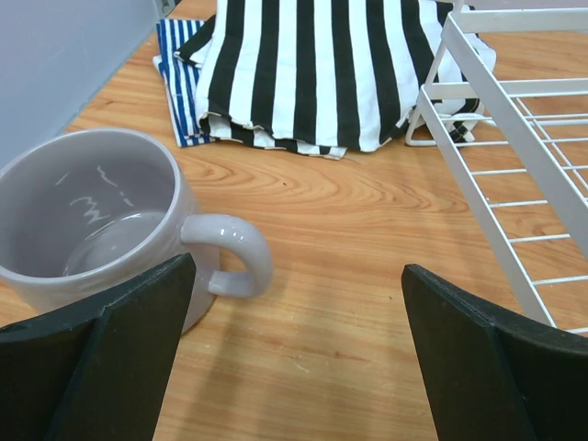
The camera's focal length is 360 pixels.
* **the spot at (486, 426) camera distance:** 8.2 centimeters.
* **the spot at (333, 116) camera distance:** 31.4 centimeters.
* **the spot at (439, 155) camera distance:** 30.8 centimeters.
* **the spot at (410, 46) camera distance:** 36.0 centimeters.
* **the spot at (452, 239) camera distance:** 25.8 centimeters.
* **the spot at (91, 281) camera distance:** 14.2 centimeters.
